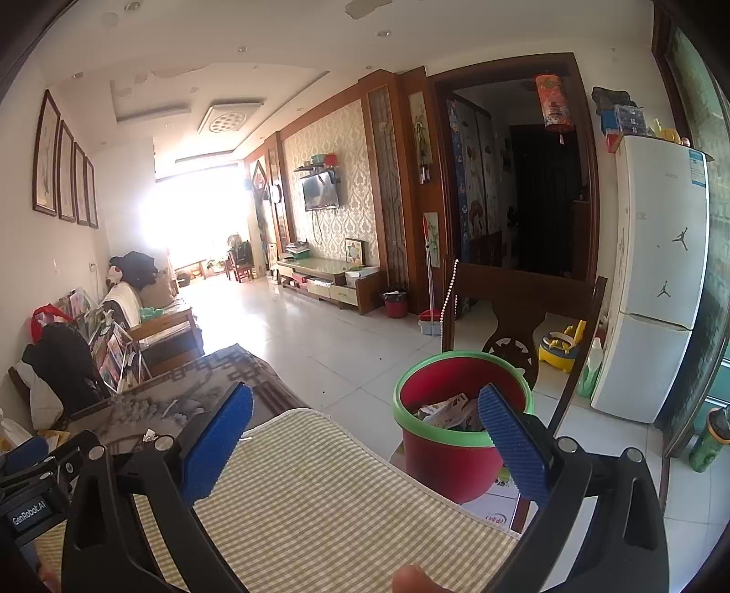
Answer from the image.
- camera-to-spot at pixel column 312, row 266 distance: 3.43m
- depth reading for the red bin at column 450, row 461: 0.36m
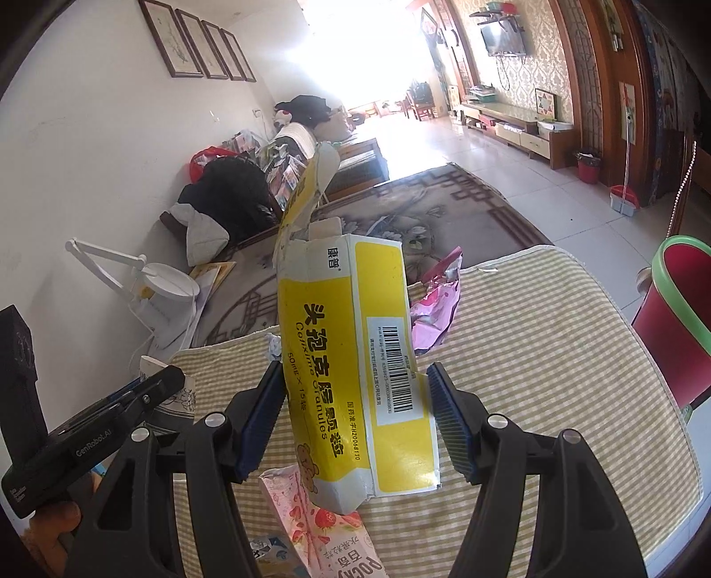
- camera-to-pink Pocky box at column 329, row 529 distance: 0.17m
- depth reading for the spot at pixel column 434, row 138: 3.06m
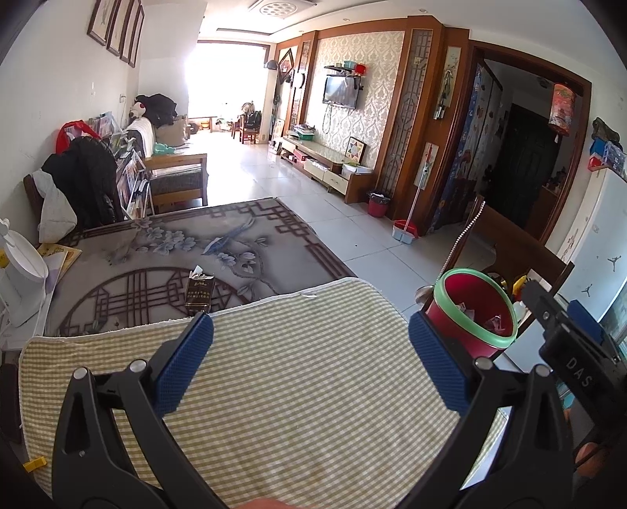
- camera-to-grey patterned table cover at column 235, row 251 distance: 0.53m
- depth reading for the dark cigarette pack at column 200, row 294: 0.38m
